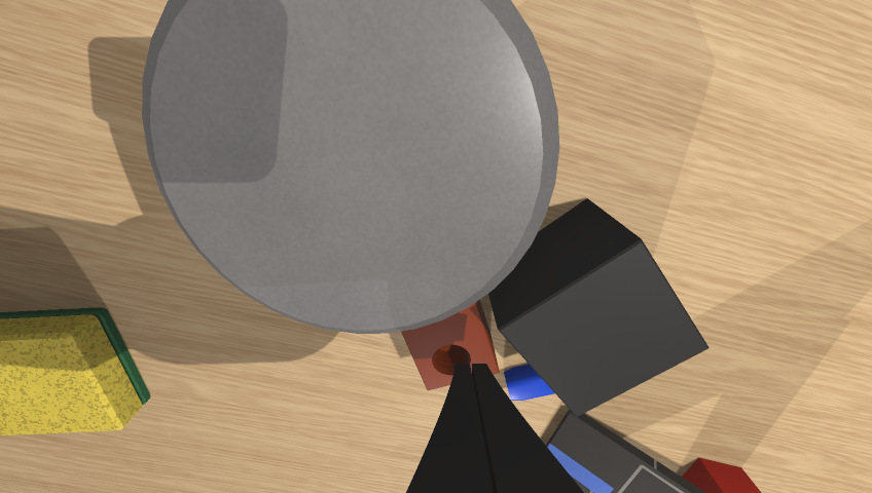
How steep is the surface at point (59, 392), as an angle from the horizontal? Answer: 0°
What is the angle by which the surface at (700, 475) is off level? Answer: 90°
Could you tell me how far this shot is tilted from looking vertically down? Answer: 24°
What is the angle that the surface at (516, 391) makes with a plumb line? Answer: 82°
